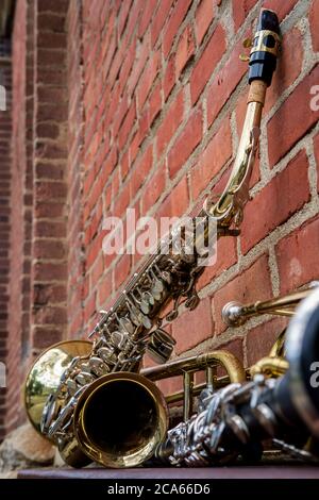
Give an estimate of the distance between the brass bell of saxophone seen at x=49, y=377 and the brass instrument seen at x=145, y=314. In feet, please. Tell me briefly.

Straight line: 1.3 feet.

depth from camera for the brass bell of saxophone seen at x=49, y=377
In feet, please. Tell me briefly.

It's roughly 5.8 feet from the lens.

How far into the scene is the brass instrument seen at x=145, y=314, counting from the camera, in feet? Tell me briefly.

4.7 feet or so.

